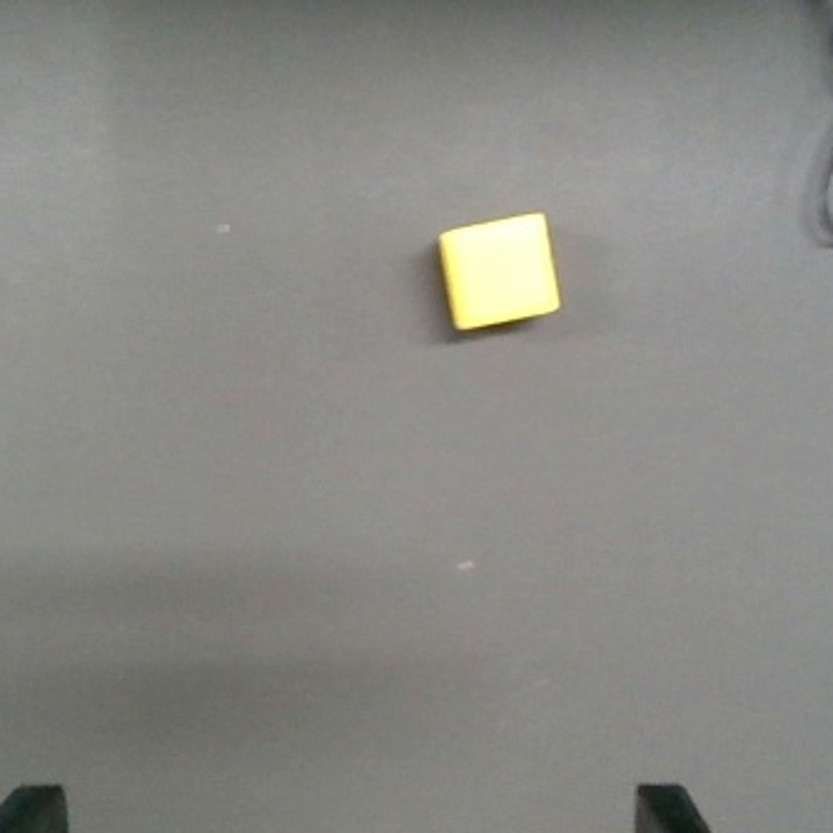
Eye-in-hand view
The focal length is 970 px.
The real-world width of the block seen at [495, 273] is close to 5.8 centimetres.
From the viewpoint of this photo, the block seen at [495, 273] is 48.5 centimetres away.
